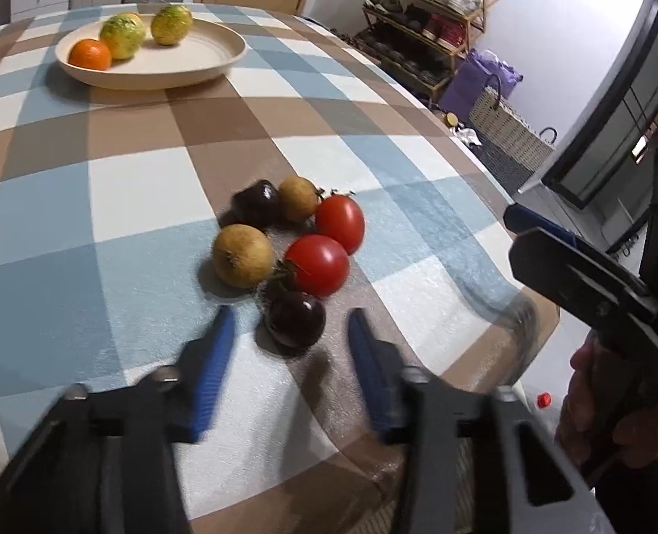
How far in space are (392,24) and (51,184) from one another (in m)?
1.917

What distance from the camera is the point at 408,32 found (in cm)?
133.8

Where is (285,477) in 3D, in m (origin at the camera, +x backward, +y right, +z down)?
(-0.103, -0.014, 0.085)

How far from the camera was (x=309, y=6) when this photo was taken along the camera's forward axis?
2064 mm

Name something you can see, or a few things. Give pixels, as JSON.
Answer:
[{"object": "cream plate", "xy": [197, 68]}]

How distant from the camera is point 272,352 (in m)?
0.131

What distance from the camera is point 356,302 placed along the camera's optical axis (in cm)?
16.4

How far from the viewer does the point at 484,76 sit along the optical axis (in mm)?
1094

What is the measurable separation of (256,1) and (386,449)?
111.28 inches

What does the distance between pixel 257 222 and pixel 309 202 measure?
0.100ft

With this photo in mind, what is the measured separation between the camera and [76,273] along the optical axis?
108 millimetres

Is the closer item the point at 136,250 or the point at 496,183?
the point at 136,250

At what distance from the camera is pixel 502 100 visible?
1153mm

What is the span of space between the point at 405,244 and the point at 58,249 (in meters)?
0.205

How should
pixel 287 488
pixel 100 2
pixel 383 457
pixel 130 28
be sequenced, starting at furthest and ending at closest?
pixel 100 2 > pixel 130 28 > pixel 383 457 > pixel 287 488

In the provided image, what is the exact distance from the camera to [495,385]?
0.558ft

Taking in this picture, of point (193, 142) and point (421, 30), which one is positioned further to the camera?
point (421, 30)

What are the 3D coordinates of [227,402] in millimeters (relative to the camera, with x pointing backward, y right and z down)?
(-111, -38, 55)
